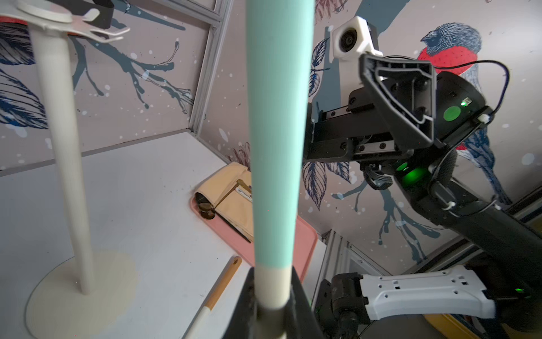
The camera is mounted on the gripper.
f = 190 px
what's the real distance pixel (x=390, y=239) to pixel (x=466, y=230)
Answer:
Approximately 0.493 m.
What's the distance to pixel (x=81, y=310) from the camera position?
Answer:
Approximately 0.311 m.
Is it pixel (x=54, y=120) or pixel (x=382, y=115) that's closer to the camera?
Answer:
Pixel (x=382, y=115).
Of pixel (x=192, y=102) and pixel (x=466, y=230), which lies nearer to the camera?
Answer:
Pixel (x=466, y=230).
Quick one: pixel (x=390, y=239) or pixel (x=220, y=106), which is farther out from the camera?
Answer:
Pixel (x=220, y=106).
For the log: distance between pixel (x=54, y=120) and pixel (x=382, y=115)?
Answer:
Approximately 0.264 m.
